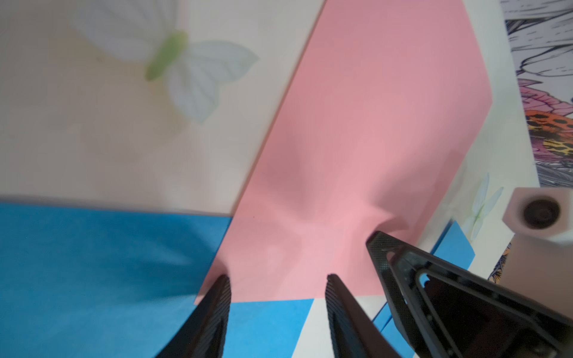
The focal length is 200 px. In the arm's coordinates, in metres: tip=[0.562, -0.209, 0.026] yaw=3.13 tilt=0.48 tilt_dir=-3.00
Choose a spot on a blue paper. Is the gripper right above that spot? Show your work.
Blue paper: pixel (102, 275)
Spot straight below the gripper: (267, 263)
Offset right in the image ≈ -0.063 m
Offset up in the image ≈ 0.026 m, after correcting for the viewing angle (in raw pixels, the point is below the landing spot)
Image right, in the arm's axes = (cos(yaw), sin(yaw)) = (cos(3.13), sin(3.13)) = (-1.000, 0.012)
Image up, in the arm's axes = (-sin(yaw), cos(yaw)) = (-0.012, -1.000)
Move = offset right × image right + offset up × image up = -0.063 × (-1.000, 0.012) + 0.026 × (-0.012, -1.000) = (0.063, -0.027) m
New position = tip + move = (0.562, -0.209) + (0.063, -0.027) = (0.625, -0.236) m
Length of the move = √(0.063² + (-0.027)²) = 0.069 m
Lined up (within 0.02 m)? 0.069 ≥ 0.02, so no
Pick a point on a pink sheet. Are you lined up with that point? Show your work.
Pink sheet: pixel (383, 112)
Spot straight below the gripper: (267, 263)
Offset right in the image ≈ 0.070 m
Offset up in the image ≈ 0.070 m
Image right, in the arm's axes = (cos(yaw), sin(yaw)) = (cos(3.13), sin(3.13)) = (-1.000, 0.012)
Image up, in the arm's axes = (-sin(yaw), cos(yaw)) = (-0.012, -1.000)
Move = offset right × image right + offset up × image up = 0.070 × (-1.000, 0.012) + 0.070 × (-0.012, -1.000) = (-0.071, -0.069) m
New position = tip + move = (0.562, -0.209) + (-0.071, -0.069) = (0.491, -0.278) m
Length of the move = √((-0.071)² + (-0.069)²) = 0.099 m
Lined up (within 0.02 m)? 0.099 ≥ 0.02, so no
